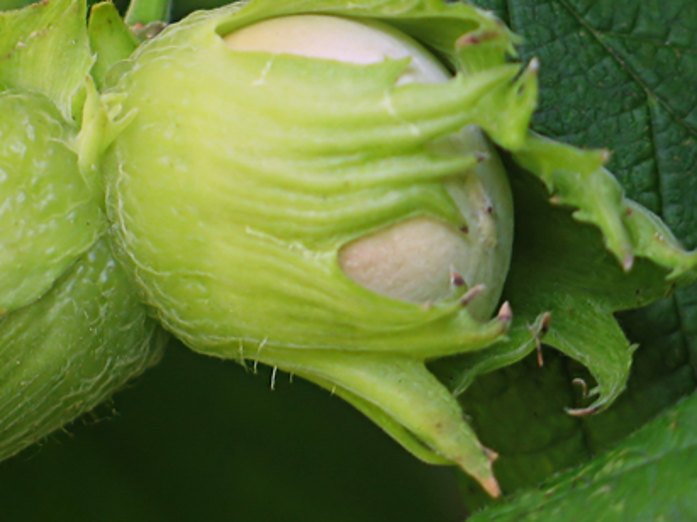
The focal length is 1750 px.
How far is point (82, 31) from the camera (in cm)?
9.0
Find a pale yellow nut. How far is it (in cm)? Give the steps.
Location: (421, 236)
Edges: (316, 16), (489, 314)
Span in the image = sqrt((489 - 316)**2 + (314 - 16)**2) = 345 px
True span ~ 1.6 cm
Distance from the camera = focal length * true span / span in the image = 1750 * 1.6 / 345 = 8.1 cm
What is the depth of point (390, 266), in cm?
8.0
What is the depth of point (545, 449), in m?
0.098
